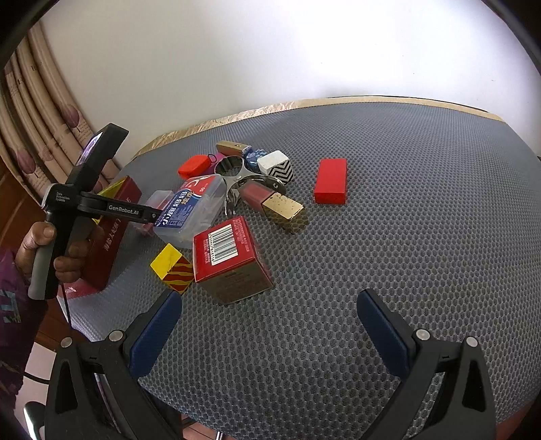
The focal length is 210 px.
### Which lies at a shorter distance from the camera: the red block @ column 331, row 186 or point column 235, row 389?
point column 235, row 389

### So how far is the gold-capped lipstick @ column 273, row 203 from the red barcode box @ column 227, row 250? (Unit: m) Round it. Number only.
0.09

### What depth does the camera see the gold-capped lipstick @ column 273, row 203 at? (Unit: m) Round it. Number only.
0.22

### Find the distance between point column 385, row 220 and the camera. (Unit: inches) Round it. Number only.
8

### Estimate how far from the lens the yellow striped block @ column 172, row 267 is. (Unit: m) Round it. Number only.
0.19

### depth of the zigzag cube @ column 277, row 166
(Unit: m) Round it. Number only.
0.25

